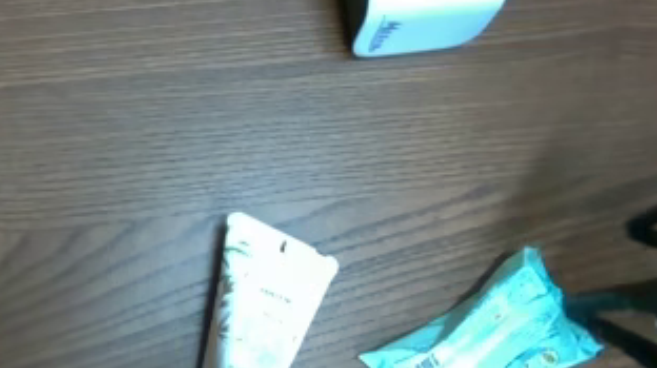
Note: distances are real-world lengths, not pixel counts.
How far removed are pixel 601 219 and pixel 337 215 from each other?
185 mm

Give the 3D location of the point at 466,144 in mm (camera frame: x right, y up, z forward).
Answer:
(89, 25, 469)

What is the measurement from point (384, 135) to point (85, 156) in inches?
7.43

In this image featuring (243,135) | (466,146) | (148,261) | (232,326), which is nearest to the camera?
(232,326)

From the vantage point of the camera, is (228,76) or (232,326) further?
(228,76)

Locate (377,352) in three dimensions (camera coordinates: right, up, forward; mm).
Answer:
(30, -105, 423)

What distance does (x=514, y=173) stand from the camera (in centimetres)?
47.5

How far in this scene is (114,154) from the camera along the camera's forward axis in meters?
0.405

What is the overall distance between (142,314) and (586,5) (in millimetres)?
371

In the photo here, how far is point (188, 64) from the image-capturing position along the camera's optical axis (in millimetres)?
428

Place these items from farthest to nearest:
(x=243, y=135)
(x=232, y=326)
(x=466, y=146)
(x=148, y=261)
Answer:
(x=466, y=146) → (x=243, y=135) → (x=148, y=261) → (x=232, y=326)

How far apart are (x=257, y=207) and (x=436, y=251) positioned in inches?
4.70

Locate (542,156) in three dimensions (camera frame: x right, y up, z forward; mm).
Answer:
(141, 17, 483)

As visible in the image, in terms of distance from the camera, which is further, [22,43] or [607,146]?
[607,146]

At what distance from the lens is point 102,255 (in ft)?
1.282

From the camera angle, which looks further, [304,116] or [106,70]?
[304,116]

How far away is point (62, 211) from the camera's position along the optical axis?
38.9 cm

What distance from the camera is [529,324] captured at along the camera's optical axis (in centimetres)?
43.4

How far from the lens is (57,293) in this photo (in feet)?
1.244

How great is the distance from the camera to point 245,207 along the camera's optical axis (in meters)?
0.420

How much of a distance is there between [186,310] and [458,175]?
0.647 feet

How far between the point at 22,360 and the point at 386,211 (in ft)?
0.787

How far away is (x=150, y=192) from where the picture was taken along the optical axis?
1.331ft
